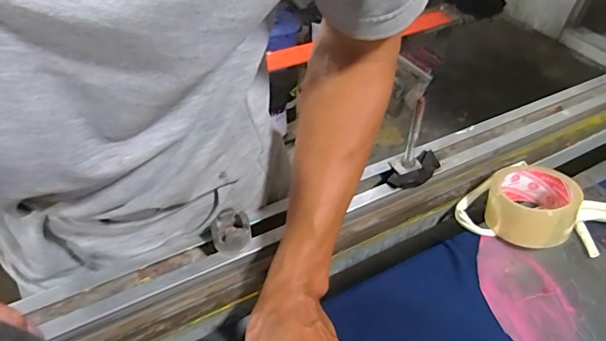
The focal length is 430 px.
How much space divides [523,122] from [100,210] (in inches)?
21.88

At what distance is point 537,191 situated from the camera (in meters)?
0.49

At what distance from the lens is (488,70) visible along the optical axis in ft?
5.73

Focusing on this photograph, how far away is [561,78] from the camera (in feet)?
6.15

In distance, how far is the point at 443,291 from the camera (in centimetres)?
41.5

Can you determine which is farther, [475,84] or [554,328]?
[475,84]

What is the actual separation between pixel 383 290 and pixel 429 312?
0.160 ft

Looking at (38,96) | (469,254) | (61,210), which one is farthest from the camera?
(469,254)

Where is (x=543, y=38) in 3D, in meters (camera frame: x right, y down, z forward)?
(1.197, -0.652, 2.088)

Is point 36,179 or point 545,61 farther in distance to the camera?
point 545,61

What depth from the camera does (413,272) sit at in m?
0.42

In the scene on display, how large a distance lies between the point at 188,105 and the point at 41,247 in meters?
0.23

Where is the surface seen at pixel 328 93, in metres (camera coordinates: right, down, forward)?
(0.024, -0.065, 0.373)

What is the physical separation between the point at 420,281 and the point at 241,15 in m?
0.30

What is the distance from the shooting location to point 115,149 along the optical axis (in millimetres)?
301

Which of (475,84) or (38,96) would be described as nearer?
(38,96)

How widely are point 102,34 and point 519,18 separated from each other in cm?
241.7

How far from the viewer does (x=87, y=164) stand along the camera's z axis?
0.29 meters

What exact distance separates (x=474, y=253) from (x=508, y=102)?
137.1 cm

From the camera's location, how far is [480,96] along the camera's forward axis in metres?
1.72

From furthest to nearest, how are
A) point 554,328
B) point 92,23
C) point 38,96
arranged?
point 554,328
point 38,96
point 92,23

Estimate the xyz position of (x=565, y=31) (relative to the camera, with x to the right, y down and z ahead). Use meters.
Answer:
(1.421, -0.743, 2.261)

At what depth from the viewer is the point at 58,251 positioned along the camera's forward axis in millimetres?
435
